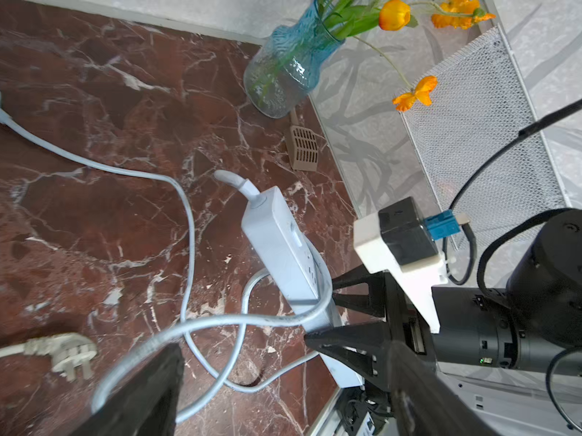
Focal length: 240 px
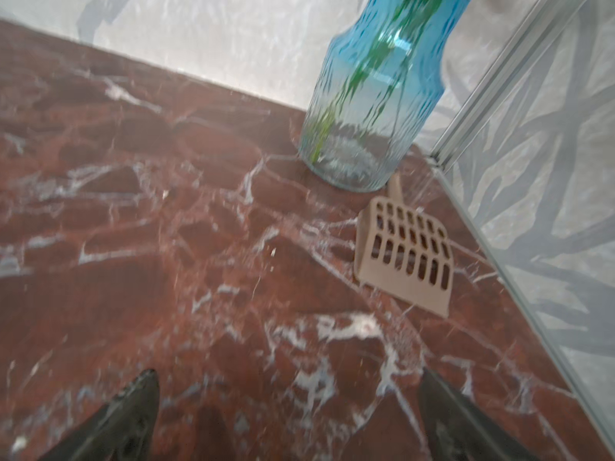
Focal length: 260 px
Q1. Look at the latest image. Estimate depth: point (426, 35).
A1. 9 inches

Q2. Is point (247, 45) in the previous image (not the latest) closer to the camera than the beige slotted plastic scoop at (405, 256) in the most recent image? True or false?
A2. false

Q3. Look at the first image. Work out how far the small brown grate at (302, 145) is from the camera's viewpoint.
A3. 22 inches

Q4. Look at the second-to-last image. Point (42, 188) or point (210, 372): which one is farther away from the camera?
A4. point (210, 372)

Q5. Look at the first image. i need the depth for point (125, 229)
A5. 12 inches

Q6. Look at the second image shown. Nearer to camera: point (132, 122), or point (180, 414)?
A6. point (180, 414)

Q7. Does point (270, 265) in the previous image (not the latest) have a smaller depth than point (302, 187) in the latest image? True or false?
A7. true

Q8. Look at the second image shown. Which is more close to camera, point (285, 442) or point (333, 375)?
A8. point (285, 442)

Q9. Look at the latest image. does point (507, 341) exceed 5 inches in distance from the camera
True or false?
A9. true

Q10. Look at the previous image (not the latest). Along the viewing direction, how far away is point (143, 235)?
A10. 13 inches

